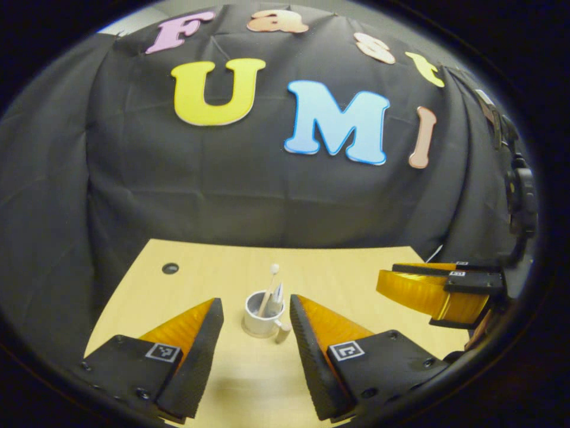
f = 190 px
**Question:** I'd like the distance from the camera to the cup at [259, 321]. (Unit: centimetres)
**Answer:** The cup at [259, 321] sits 28.3 centimetres from the camera.

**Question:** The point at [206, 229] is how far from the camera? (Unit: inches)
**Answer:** From the lens, the point at [206, 229] is about 23.8 inches away.

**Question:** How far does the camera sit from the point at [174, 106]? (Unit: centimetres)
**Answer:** The camera sees the point at [174, 106] at a depth of 39.4 centimetres.

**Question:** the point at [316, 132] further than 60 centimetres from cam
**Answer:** No

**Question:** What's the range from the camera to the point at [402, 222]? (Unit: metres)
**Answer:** From the viewpoint of this photo, the point at [402, 222] is 0.634 metres away.

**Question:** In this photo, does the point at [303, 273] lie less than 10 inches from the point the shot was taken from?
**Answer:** No

